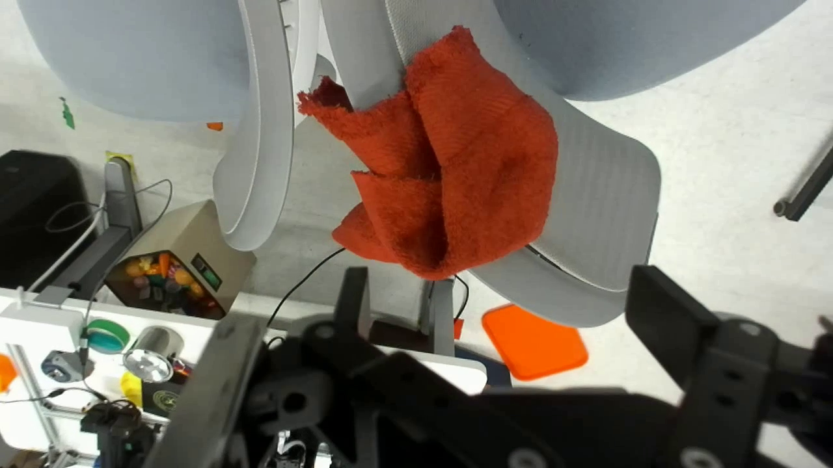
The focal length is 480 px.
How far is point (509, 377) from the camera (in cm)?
173.9
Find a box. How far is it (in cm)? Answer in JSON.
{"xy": [180, 273], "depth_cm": 143.9}
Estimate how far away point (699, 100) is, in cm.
122.9
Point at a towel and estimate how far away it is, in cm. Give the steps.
Pixel: (452, 143)
Opposite edges: (358, 189), (548, 114)
Size in pixels = √((548 − 358)² + (189 − 114)²) = 204 px
Real size ≈ 14.9 cm
Distance = focal length × real size ÷ size in pixels = 480 × 14.9 ÷ 204 = 35.1 cm
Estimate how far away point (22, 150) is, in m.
1.49
